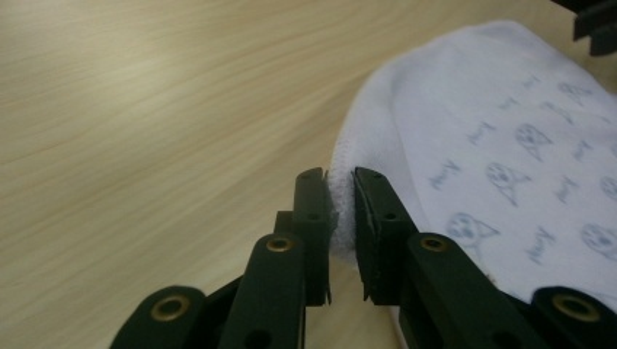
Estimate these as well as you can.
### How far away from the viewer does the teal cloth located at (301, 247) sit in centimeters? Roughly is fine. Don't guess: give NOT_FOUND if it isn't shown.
NOT_FOUND

